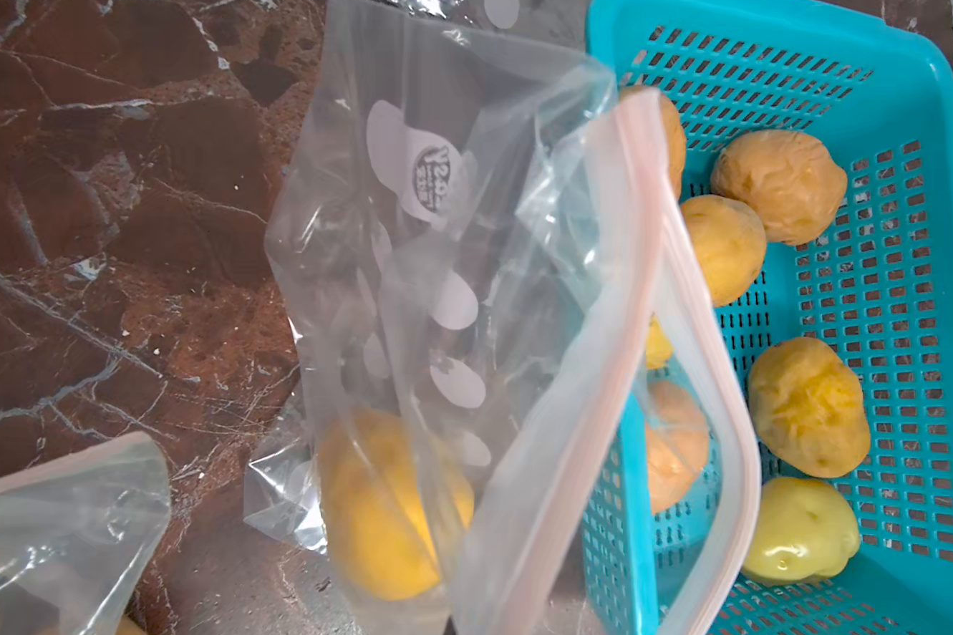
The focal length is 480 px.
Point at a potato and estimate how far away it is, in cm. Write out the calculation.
Location: (779, 172)
Opposite edges: (737, 139), (830, 223)
Size in pixels = sqrt((830 - 737)^2 + (223 - 139)^2) = 125 px
Actual size: about 8.4 cm
Depth = focal length * actual size / size in pixels = 480 * 8.4 / 125 = 32.3 cm
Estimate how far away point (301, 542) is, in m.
0.26
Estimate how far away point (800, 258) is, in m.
0.37
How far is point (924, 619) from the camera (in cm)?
30.2
